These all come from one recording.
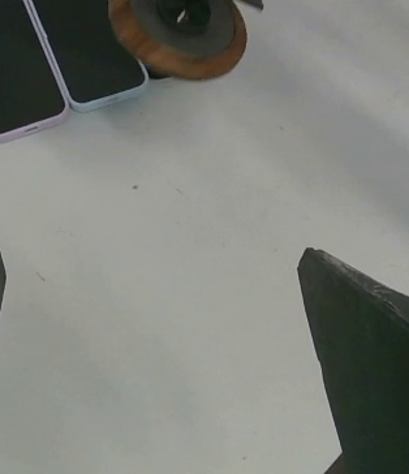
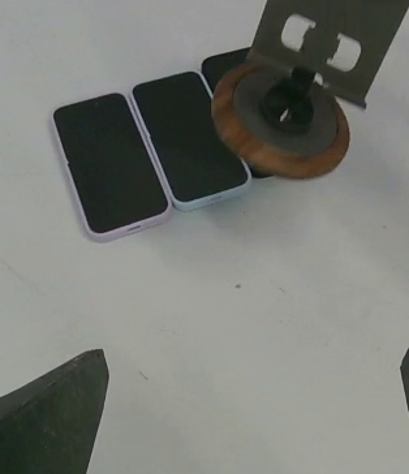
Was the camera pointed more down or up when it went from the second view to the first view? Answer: down
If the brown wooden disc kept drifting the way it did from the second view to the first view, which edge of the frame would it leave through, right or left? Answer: left
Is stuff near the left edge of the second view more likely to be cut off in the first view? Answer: yes
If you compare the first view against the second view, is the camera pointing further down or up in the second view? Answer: up
